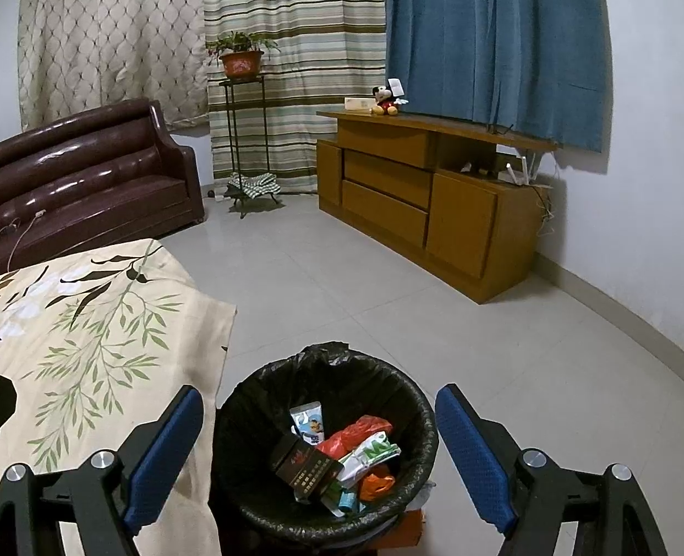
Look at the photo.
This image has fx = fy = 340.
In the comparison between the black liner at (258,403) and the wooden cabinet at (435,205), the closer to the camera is the black liner.
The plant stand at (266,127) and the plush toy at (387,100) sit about 0.9 metres from each other.
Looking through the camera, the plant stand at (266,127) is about 2.2 metres away.
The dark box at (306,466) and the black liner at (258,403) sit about 0.1 metres from each other.
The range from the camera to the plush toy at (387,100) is 1.6 metres.
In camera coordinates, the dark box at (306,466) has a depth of 0.3 metres.
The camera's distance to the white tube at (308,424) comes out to 0.4 metres.
